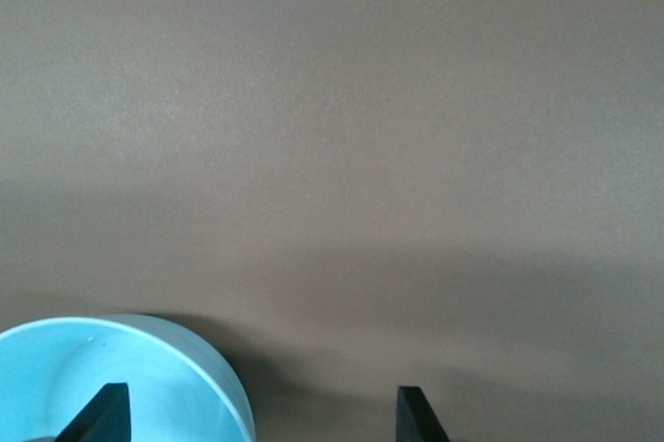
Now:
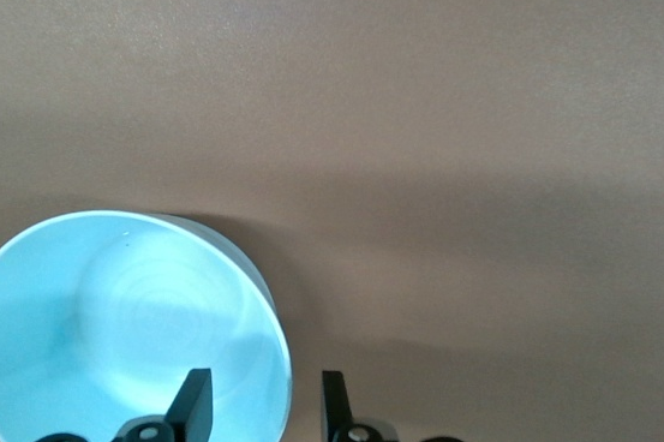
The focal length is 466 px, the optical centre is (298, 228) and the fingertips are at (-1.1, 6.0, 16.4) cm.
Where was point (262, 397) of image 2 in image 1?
out of view
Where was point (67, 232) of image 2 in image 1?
[35, 339]
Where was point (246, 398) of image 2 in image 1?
out of view
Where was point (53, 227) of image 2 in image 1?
[20, 335]
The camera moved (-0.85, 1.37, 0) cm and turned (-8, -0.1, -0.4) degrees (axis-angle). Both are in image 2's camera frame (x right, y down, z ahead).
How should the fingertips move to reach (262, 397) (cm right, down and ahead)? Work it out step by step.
In image 1: out of view, so can't triangulate
Estimated depth ≈ 18.4 cm
Right of the camera = (x - centre x) × depth / focal length = (262 - 298) × 18.4 / 466 = -1.4 cm
Down from the camera = (y - centre y) × depth / focal length = (397 - 228) × 18.4 / 466 = 6.7 cm
Offset = (right, down, depth) - fingertips = (-1.4, 6.7, 18.4) - (-1.1, 6.0, 16.4) = (-0.3, 0.7, 2.0) cm
Between the fingers? no
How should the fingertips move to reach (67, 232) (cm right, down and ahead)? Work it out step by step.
In image 1: (35, 339)
Lens distortion: small
Corrected for the turn = (35, 339) rotated by (8, 0.1, 0.4) degrees = (41, 270)
Disparity in y = 270 - 232 = 38 px
Pixels from centre = 270 - 228 = 42 px
Depth = (focal length × move down - pixels from centre × move ahead) / disparity = (466 × 1.37 - 42 × 0) / 38 = (638.42 - 0) / 38 = 638.42 / 38 = 16.8 cm
Right of the camera = (x - centre x) × depth / focal length = (67 - 298) × 16.8 / 466 = -8.3 cm
Down from the camera = (y - centre y) × depth / focal length = (232 - 228) × 16.8 / 466 = 0.1 cm
Offset = (right, down, depth) - fingertips = (-8.3, 0.1, 16.8) - (-1.1, 6.0, 16.4) = (-7.2, -5.9, 0.4) cm
Between the fingers? no
